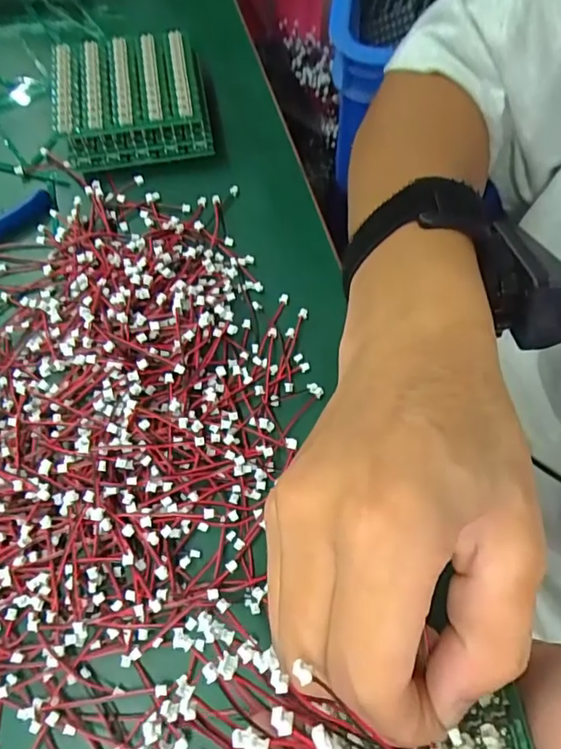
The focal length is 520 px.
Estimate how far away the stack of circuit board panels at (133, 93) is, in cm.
32.7
